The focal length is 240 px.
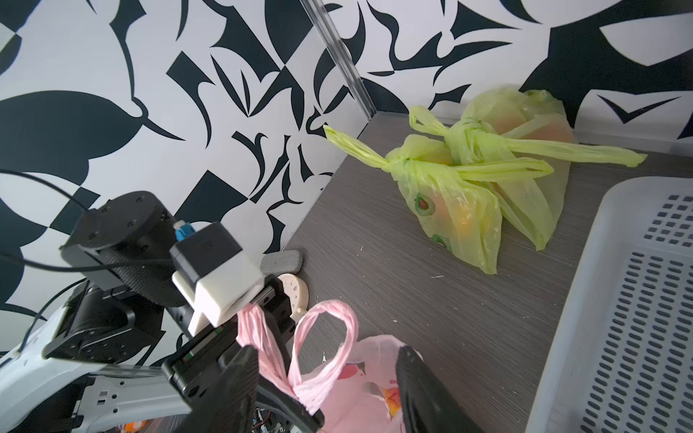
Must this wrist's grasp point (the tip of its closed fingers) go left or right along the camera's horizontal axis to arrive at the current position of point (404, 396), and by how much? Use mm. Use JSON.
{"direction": "right", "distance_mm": 25}

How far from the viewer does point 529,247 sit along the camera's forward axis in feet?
1.347

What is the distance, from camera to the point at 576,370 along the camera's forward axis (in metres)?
0.279

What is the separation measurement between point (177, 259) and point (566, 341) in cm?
38.2

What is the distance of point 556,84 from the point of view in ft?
1.388

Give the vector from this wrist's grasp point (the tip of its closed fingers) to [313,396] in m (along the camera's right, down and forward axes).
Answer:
(-0.014, 0.061, 0.068)

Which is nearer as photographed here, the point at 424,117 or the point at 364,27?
the point at 424,117

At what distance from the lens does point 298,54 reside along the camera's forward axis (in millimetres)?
645

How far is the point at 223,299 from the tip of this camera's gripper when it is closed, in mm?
66

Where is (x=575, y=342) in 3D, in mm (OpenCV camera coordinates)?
(266, 127, 266)

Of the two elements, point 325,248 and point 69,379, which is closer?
point 69,379

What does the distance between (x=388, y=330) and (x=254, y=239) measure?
47.6 cm

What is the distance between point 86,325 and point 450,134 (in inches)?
20.09

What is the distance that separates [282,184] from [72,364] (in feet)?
1.896

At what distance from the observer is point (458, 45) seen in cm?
47.8

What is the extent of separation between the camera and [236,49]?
55.7 cm

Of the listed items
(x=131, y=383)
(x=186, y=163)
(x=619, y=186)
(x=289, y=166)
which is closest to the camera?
(x=619, y=186)

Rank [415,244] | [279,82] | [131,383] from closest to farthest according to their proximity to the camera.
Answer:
[131,383] < [415,244] < [279,82]

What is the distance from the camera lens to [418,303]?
0.471m

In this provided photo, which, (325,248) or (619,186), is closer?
(619,186)

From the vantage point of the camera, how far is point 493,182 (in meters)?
0.372

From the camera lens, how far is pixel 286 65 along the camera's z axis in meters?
0.637

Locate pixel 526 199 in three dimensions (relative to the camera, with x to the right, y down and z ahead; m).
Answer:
(0.280, -0.026, 0.351)

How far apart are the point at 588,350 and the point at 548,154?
0.243m

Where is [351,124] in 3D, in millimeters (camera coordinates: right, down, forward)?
(59, -301, 830)

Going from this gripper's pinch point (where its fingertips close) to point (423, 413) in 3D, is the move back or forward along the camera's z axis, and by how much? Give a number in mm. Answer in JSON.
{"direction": "back", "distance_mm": 21}

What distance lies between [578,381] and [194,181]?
76.8 cm
